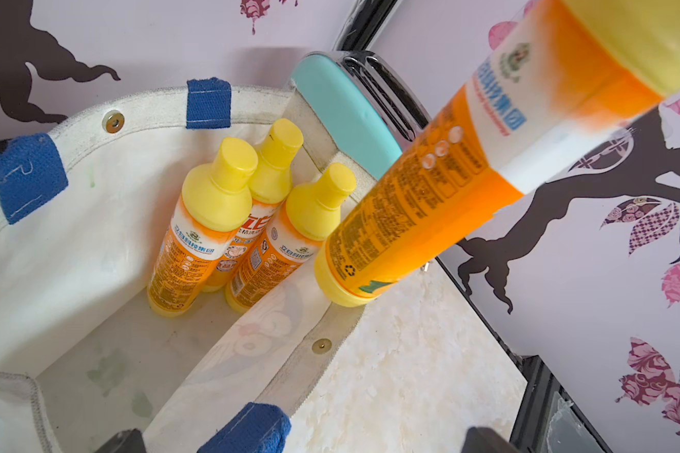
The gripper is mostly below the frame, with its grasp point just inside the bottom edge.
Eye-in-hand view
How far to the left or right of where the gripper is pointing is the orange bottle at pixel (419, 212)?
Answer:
5.7 cm right
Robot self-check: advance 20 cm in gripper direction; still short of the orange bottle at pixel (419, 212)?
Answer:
no
